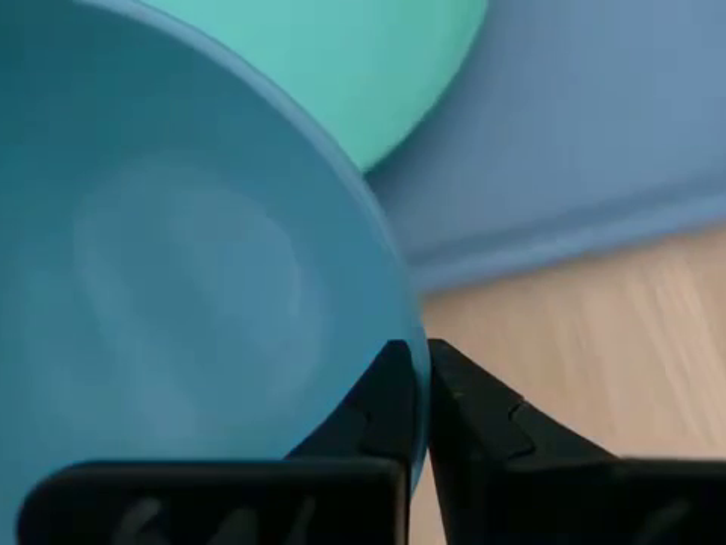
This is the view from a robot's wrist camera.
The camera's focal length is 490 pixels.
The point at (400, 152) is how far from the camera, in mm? 234 mm
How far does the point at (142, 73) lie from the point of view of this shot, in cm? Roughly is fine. 11 cm
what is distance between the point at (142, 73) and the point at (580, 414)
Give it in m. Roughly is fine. 0.20 m
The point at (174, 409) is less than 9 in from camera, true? yes
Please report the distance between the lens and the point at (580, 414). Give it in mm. 205 mm
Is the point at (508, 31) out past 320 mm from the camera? no
